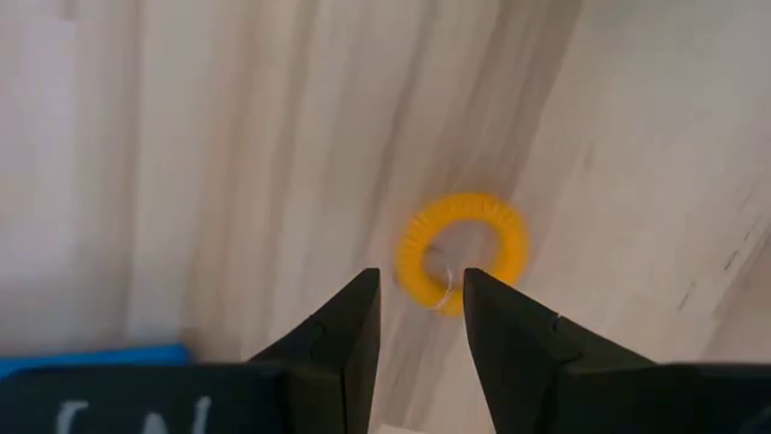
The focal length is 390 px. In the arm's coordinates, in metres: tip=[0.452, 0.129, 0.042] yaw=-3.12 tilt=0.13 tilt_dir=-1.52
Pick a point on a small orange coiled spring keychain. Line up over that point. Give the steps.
Small orange coiled spring keychain: at (464, 206)
Where the gripper would land: (415, 244)
Error right in the image ~ 0.017 m
Error up in the image ~ 0.016 m
Image right, in the arm's axes = (cos(yaw), sin(yaw)) = (cos(-3.12), sin(-3.12)) = (-1.000, -0.022)
Image up, in the arm's axes = (-sin(yaw), cos(yaw)) = (0.022, -1.000)
Move = error right * image right + error up * image up = 0.017 * (-1.000, -0.022) + 0.016 * (0.022, -1.000) = (-0.017, -0.016) m
New position = tip + move = (0.452, 0.129) + (-0.017, -0.016) = (0.435, 0.113) m
Length of the move = sqrt((-0.017)**2 + (-0.016)**2) = 0.023 m
Lined up to begin with (within 0.02 m)? 0.023 >= 0.02, so no
